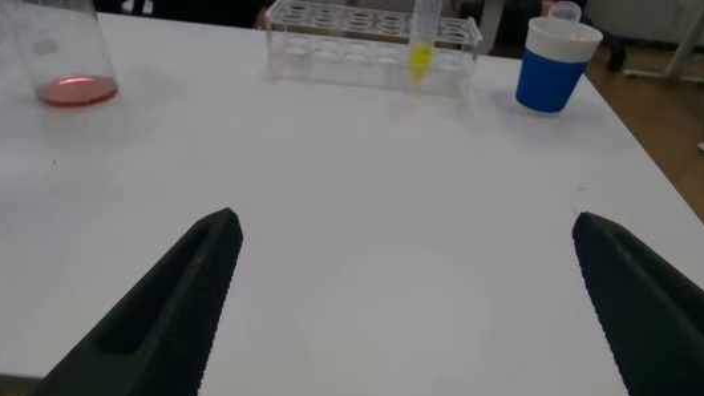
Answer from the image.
Query: how wide the blue-and-white paper cup at pixel <557, 57> is?
Options: 33 mm | 66 mm
Result: 66 mm
Query: camera to the blue-and-white paper cup at pixel <557, 57> distance pls
Options: 454 mm | 216 mm
Result: 454 mm
